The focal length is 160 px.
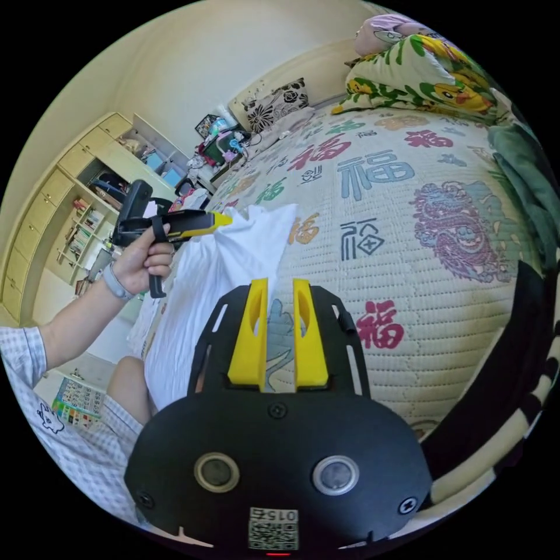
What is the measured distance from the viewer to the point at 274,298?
0.795 ft

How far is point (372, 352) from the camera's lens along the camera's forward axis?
135 millimetres

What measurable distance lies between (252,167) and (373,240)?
97.8cm

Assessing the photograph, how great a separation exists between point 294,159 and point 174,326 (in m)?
0.69

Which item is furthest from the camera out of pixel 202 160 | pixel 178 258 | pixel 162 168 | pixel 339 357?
pixel 162 168

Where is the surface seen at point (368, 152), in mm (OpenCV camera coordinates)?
(213, -306, 277)

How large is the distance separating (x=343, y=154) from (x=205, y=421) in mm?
515

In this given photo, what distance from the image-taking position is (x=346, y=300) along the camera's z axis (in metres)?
0.18

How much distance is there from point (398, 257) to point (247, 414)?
20.2cm

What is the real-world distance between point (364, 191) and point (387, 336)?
23.5cm

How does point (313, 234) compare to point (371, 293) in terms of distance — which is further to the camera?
point (313, 234)

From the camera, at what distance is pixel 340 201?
25.4cm

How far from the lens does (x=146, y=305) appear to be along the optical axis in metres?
0.70

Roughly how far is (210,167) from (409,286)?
2.49m

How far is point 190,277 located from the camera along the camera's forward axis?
0.52 meters

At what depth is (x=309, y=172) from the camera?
372mm

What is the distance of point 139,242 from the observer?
0.610 ft

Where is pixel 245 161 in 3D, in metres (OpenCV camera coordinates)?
(-0.271, -1.018, 1.141)

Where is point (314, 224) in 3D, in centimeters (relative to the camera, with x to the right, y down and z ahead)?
(6.3, -9.9, 26.5)

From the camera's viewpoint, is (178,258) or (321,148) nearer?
(321,148)

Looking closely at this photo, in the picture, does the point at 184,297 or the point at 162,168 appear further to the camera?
the point at 162,168

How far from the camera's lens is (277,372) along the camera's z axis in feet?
0.60

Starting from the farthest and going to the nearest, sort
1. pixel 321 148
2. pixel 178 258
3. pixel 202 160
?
pixel 202 160 → pixel 178 258 → pixel 321 148
